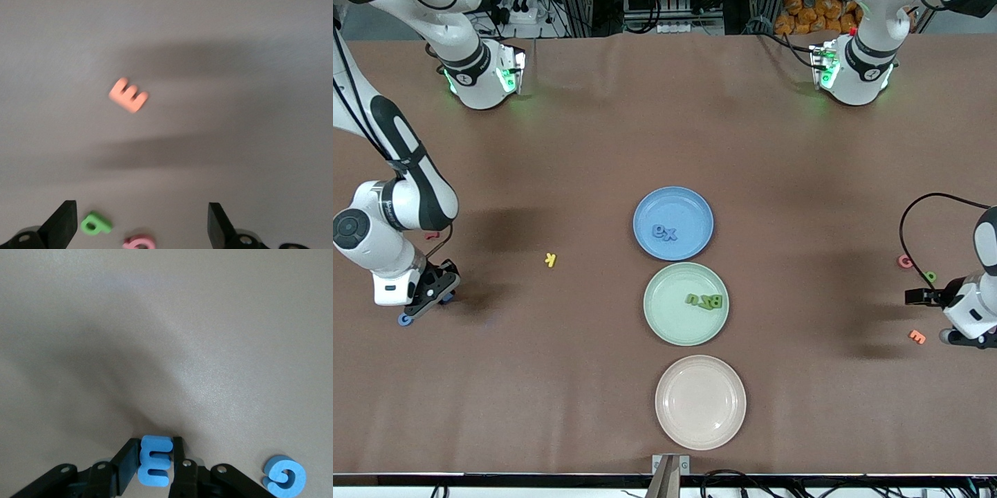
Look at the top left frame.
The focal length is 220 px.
Am I to the right of the green letter @ (95, 224), meaning I should slide left?
(a) No
(b) Yes
b
What planar nudge makes the fingers point straight at the pink letter @ (139, 246)?
(a) 1.1 cm to the left; 9.1 cm up
(b) 1.1 cm to the left; 9.1 cm down
b
I need the approach-axis distance from the fingertips to the green letter @ (95, 224).
(a) 9.2 cm
(b) 5.8 cm
a
What's the remaining forward stroke to the pink letter @ (139, 246)?
(a) 14.1 cm
(b) 9.9 cm
b
